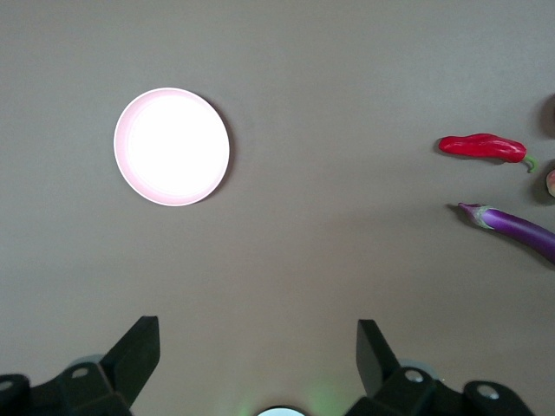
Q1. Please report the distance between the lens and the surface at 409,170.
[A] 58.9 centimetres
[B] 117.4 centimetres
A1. A

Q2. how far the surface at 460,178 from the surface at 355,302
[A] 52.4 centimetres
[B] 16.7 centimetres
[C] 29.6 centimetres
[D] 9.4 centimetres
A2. C

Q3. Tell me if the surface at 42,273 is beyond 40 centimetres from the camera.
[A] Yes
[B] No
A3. A

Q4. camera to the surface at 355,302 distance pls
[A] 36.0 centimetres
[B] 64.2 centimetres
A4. B

